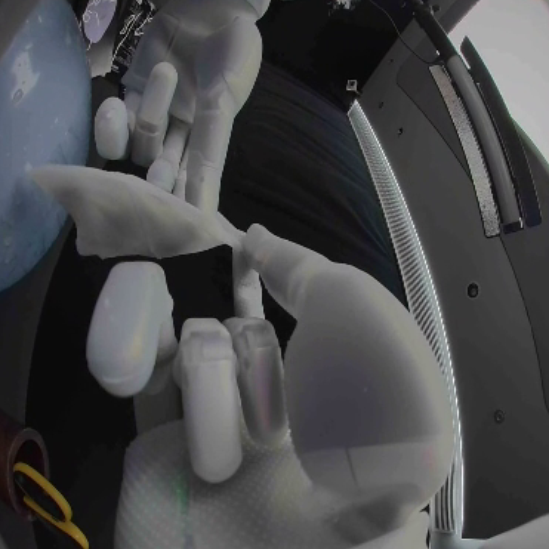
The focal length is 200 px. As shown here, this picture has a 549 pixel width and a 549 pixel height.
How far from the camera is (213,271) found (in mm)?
699

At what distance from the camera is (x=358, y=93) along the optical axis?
7.804ft

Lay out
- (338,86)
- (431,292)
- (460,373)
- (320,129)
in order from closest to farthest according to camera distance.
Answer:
(460,373) → (431,292) → (320,129) → (338,86)

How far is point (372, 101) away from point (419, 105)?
85.2cm

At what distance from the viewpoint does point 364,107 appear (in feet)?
7.523

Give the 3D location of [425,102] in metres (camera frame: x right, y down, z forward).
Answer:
(1.477, -1.449, 1.397)

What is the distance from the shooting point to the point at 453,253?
44.28 inches

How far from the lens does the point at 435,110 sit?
50.87 inches

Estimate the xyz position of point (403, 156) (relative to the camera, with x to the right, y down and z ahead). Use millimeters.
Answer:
(1293, -1011, 1666)

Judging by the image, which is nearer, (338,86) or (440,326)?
(440,326)

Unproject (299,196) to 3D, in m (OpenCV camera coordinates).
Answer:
(0.142, -0.363, 1.113)

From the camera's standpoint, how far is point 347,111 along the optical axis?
2.580 meters

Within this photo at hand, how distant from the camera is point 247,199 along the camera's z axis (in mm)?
903

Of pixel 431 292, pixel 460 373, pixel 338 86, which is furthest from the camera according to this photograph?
pixel 338 86

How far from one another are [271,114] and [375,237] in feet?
3.609

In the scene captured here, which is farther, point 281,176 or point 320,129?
point 320,129

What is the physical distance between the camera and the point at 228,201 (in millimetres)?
840

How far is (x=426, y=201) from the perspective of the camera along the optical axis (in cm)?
138.7

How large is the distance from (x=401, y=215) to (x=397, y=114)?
108.4 centimetres

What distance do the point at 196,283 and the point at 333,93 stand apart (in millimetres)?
2987

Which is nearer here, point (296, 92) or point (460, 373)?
point (460, 373)

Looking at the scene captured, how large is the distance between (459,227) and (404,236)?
0.480m

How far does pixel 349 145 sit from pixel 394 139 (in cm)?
50.8
